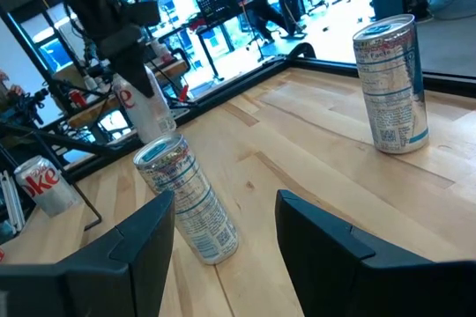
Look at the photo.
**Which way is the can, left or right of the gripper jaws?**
Left.

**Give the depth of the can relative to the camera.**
43.7 cm.

